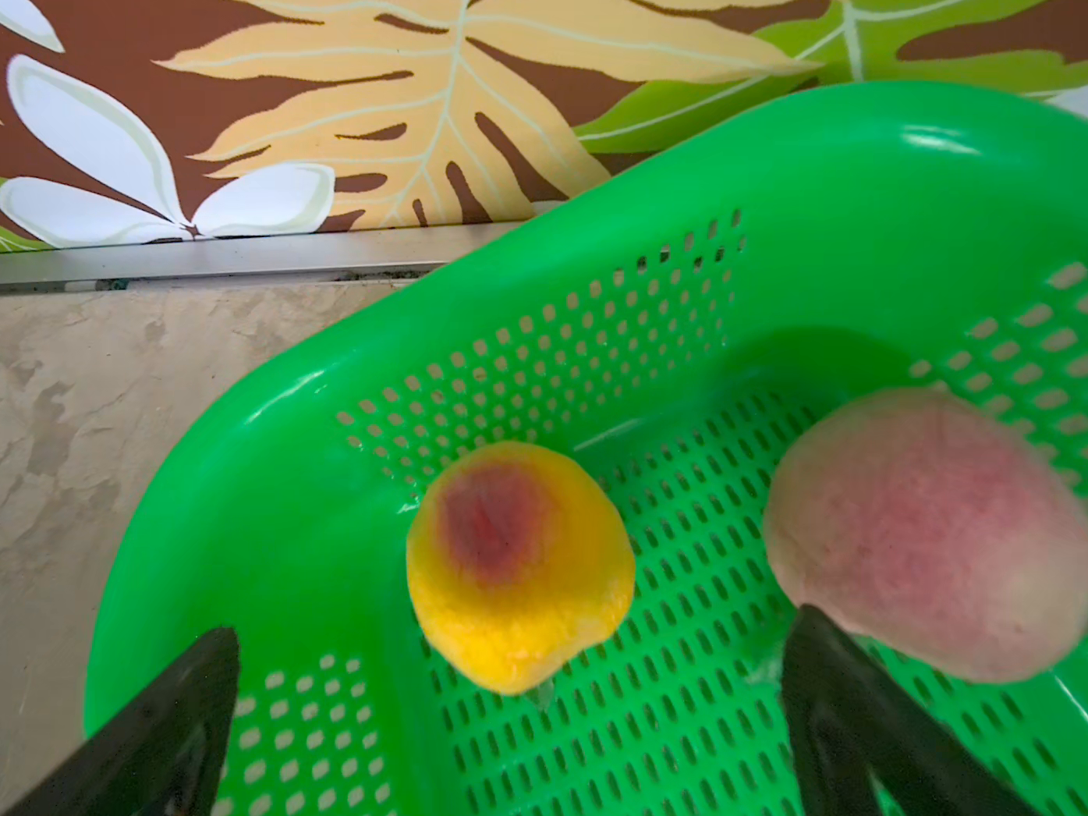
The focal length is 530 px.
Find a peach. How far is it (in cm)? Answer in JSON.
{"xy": [929, 532], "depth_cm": 12.3}
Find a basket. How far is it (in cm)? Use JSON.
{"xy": [887, 233], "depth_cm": 15.4}
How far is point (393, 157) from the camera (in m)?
0.25
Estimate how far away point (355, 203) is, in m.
0.29
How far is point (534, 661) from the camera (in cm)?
14.2
